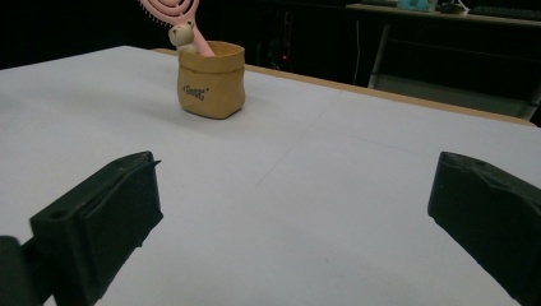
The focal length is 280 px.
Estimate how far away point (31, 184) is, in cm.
22.4
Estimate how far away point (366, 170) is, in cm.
26.0
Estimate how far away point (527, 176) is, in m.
0.258
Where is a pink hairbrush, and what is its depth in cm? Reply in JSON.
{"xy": [174, 12], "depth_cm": 30.2}
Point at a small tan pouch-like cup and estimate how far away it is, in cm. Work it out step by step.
Location: (211, 75)
Endpoints: (177, 79), (243, 79)
Size in the image = 243 − 177 = 66 px
Real size ≈ 7.7 cm
Distance = focal length × real size ÷ size in the image = 280 × 7.7 ÷ 66 = 32.7 cm
